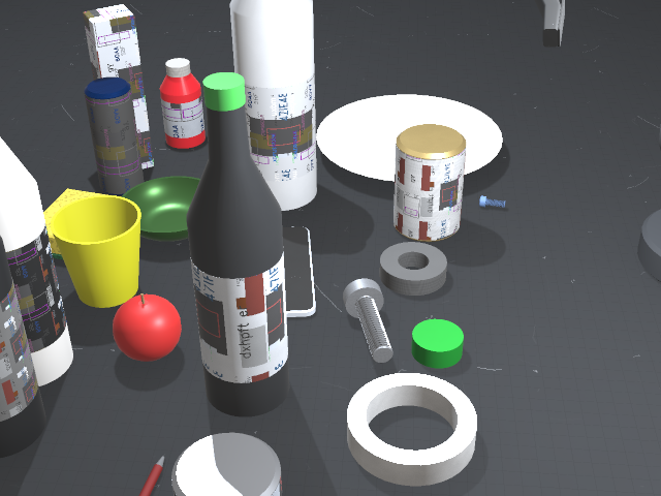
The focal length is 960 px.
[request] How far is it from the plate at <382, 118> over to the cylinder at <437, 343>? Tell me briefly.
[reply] Straight line: 18.7 inches.
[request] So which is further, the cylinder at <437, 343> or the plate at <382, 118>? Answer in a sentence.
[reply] The plate is deeper.
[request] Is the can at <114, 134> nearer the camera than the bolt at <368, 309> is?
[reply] nope
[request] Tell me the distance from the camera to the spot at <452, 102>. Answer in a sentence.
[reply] It's 50.6 inches away.
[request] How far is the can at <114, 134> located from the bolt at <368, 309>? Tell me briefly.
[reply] Estimated: 15.1 inches.
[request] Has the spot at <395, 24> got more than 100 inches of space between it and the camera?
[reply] nope
